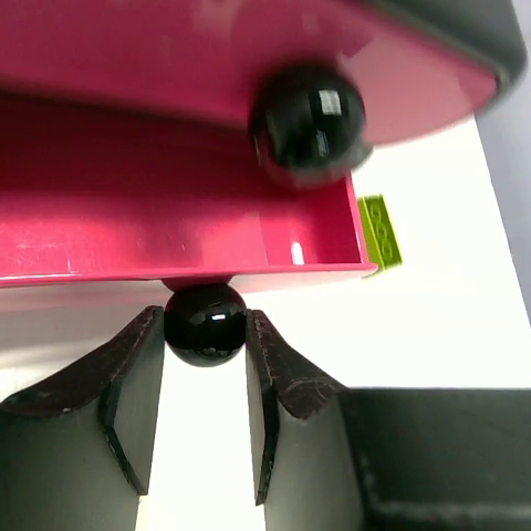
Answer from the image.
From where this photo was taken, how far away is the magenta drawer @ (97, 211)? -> That's 160 mm.
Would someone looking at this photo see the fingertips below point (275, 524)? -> No.
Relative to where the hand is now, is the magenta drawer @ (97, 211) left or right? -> Confirmed: left.
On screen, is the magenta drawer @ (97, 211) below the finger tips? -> No.
